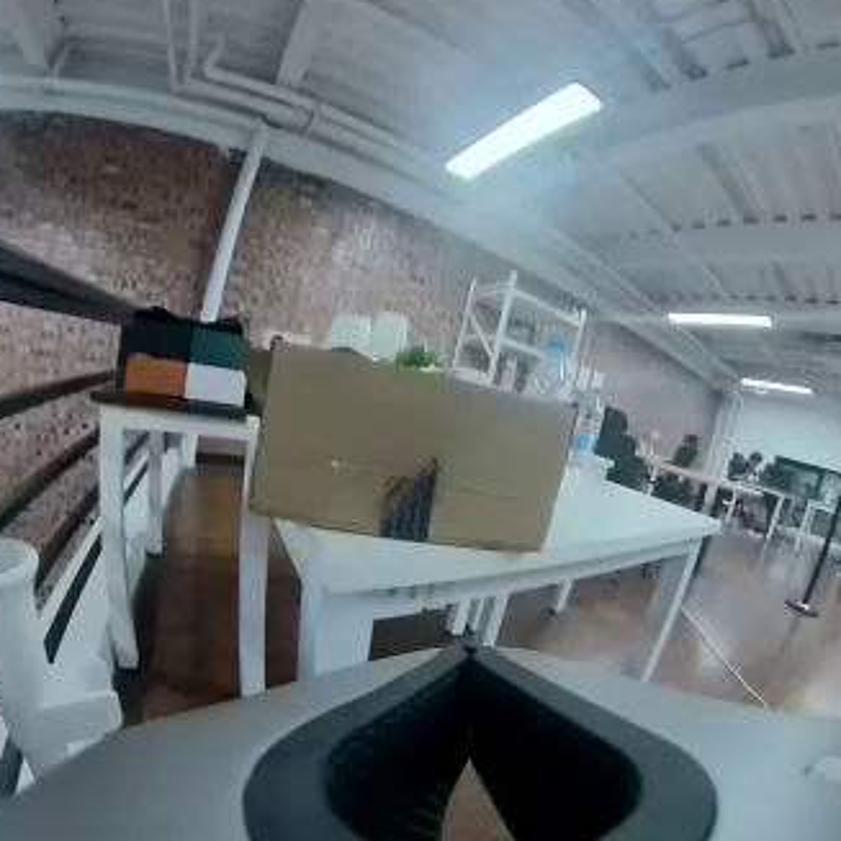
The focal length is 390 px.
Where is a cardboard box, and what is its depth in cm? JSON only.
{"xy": [348, 428], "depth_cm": 27.3}
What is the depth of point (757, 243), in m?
2.72
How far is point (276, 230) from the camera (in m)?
2.68
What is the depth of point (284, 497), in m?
0.27
